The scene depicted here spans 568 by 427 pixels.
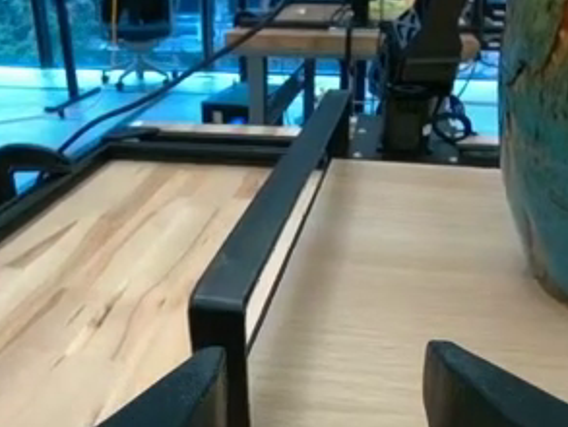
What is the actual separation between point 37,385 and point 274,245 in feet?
1.02

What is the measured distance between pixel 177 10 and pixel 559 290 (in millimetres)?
4590

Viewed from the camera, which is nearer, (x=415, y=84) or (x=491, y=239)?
(x=491, y=239)

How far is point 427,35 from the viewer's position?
68.8 cm

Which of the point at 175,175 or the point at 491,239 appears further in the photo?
the point at 175,175

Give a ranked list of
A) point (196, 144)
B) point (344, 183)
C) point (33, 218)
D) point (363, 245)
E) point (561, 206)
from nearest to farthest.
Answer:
point (561, 206)
point (363, 245)
point (344, 183)
point (33, 218)
point (196, 144)

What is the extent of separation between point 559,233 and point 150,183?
0.63 meters

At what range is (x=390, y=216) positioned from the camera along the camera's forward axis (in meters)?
0.25

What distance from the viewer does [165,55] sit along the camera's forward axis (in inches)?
180.42

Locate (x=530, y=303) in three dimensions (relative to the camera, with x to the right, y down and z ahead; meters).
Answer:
(0.071, 0.026, 0.182)

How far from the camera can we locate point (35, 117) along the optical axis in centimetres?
437.0

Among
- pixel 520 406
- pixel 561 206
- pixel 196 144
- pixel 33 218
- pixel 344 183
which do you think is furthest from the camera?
pixel 196 144

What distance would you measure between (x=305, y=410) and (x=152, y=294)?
0.39m

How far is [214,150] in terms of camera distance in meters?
0.84

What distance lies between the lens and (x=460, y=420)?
0.09 meters

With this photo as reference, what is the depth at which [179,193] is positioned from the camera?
0.72 meters

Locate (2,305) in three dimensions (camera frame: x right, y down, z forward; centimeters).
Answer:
(-22.3, 7.3, 48.4)

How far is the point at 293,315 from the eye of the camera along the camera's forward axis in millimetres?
177

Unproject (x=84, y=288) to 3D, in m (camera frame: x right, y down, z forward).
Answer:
(-0.167, 0.062, 0.514)

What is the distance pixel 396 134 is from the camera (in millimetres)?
778

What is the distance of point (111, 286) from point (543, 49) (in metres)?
0.43

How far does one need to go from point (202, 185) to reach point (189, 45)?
3994 millimetres

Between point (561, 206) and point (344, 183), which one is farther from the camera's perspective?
point (344, 183)
